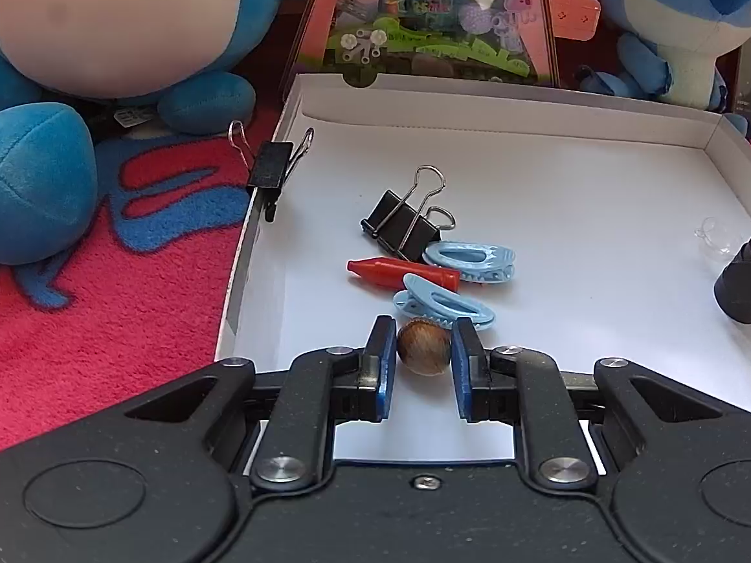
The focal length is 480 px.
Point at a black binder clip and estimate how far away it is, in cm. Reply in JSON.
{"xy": [402, 229], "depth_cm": 20.9}
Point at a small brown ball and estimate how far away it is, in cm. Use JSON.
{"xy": [423, 343], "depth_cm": 15.0}
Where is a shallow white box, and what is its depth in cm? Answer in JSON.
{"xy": [599, 191], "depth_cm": 26.6}
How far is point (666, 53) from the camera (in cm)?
29.0
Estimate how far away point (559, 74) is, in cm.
30.9
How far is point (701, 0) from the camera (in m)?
0.246
